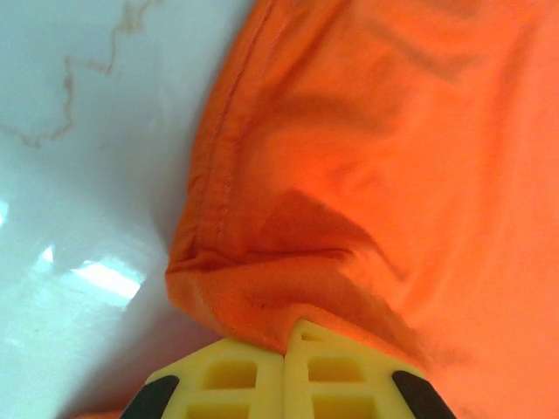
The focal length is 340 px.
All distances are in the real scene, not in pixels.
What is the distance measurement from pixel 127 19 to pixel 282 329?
9.3cm

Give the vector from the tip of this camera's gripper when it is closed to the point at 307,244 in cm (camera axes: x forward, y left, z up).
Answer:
(4.7, -0.9, 2.0)

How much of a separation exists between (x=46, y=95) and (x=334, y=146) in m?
0.10

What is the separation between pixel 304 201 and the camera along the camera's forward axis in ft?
0.45

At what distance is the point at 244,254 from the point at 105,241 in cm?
4.8

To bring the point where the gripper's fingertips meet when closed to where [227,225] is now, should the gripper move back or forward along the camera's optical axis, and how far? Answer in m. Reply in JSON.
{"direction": "forward", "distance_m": 0.031}

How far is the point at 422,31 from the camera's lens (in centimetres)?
14.1

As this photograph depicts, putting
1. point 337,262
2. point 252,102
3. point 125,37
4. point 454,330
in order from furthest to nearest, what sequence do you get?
point 454,330 > point 337,262 > point 252,102 > point 125,37

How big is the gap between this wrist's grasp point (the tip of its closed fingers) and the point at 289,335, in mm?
15

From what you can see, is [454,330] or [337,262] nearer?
[337,262]

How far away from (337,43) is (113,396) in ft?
0.53

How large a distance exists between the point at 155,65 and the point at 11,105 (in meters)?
0.04

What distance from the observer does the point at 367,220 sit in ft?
0.51

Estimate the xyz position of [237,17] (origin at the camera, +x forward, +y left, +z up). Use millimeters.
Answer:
(106, 13, 60)

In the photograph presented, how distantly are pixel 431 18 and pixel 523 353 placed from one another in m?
0.23

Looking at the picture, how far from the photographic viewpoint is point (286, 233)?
0.14 meters

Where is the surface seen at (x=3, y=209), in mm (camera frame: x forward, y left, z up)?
(97, 79, 0)

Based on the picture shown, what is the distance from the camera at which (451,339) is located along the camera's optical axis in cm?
20.6

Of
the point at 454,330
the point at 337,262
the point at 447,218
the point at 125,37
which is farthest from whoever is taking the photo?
the point at 454,330

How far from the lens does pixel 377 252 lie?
6.32 inches

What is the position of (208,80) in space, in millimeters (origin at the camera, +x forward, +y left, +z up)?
(108, 23, 41)

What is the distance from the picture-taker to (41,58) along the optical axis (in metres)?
0.09

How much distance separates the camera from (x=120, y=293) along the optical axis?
0.12 meters

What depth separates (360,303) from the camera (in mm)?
149

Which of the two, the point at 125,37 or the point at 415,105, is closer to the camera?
the point at 125,37

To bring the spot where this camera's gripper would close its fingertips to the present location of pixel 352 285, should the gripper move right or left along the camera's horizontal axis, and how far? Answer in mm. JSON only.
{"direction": "right", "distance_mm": 29}

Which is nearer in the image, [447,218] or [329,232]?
[329,232]
